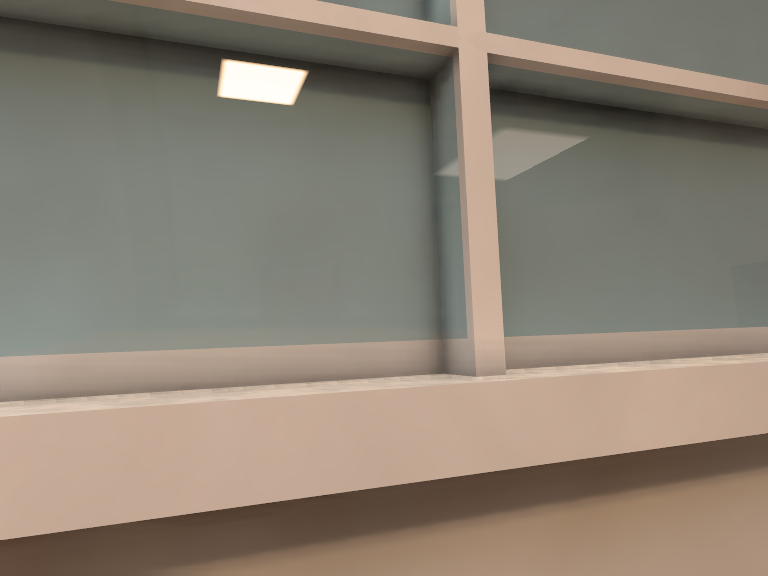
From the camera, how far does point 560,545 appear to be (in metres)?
0.657

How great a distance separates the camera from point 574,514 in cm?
66.9

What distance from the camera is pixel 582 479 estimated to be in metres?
0.678

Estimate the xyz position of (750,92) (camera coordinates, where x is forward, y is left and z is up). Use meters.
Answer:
(0.752, -0.513, 0.273)

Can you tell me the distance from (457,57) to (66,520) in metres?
0.557

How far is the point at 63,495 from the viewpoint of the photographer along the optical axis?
36.9 cm

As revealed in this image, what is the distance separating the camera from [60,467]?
37.0 cm

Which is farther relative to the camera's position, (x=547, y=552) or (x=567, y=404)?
(x=547, y=552)

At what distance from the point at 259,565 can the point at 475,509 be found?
0.247 meters

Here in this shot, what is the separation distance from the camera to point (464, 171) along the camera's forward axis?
0.579m

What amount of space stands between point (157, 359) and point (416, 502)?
316 millimetres

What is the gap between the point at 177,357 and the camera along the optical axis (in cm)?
52.9

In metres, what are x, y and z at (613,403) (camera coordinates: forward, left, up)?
(0.540, -0.230, -0.116)

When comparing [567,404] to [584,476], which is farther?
[584,476]

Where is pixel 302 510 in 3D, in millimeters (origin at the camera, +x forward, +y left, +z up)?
(555, 84, -230)

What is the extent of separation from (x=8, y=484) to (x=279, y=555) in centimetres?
27.2

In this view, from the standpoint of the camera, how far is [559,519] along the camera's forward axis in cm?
66.0

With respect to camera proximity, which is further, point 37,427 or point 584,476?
point 584,476

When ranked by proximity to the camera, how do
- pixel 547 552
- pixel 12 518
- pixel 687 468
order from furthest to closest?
pixel 687 468
pixel 547 552
pixel 12 518

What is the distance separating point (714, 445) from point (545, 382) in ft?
1.378

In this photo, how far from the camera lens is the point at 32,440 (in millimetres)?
366

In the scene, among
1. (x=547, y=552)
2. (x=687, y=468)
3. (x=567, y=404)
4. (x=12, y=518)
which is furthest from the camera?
(x=687, y=468)

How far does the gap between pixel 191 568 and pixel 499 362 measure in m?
0.364
